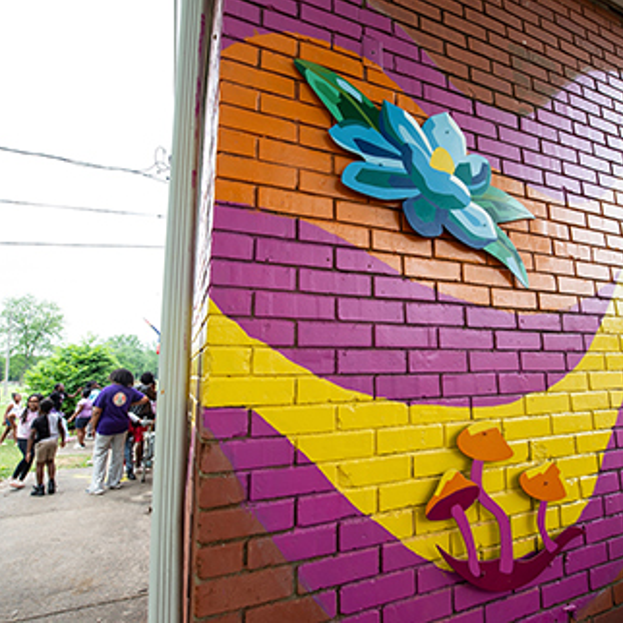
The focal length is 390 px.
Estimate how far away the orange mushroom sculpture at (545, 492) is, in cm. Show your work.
Endpoints: (522, 472), (552, 549)
True size ≈ 34.3 cm
Size in the image = √((552 - 522)² + (549 - 472)²) = 83 px
Depth = focal length · true size / size in the image = 390 · 34.3 / 83 = 161.2 cm
